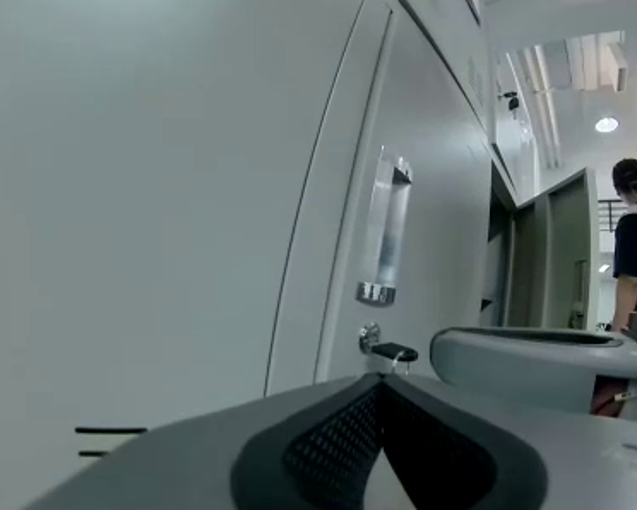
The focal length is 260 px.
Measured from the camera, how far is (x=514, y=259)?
1.620 ft

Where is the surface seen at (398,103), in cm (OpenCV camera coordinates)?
(6.0, -12.5, 18.6)

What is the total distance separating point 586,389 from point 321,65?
202 millimetres

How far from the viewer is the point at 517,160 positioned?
19.90 inches

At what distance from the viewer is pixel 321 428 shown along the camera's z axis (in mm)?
67

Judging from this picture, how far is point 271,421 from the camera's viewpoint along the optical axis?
6.9 centimetres

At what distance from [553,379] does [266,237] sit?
132mm

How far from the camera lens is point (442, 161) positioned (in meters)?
0.233

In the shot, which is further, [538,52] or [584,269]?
[538,52]

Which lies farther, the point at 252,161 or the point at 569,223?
the point at 569,223

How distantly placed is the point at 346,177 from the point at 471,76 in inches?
13.31

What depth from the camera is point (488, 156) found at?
340 millimetres

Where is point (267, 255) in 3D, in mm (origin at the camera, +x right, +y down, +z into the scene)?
(-24, 0, 127)

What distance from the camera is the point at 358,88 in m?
0.158

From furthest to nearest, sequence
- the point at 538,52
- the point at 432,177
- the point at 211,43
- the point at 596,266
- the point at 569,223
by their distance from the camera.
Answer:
the point at 538,52 > the point at 569,223 > the point at 596,266 > the point at 432,177 > the point at 211,43

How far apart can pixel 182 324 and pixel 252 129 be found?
0.299ft

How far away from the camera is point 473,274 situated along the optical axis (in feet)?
0.973

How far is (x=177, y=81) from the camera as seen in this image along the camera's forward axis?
95mm

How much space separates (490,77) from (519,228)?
346 mm

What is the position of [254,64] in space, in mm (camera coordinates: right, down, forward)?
(-36, -94, 114)

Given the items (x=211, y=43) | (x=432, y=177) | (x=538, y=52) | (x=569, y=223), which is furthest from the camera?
(x=538, y=52)

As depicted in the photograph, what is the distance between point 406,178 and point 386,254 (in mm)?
64

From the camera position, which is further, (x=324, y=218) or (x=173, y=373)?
(x=324, y=218)
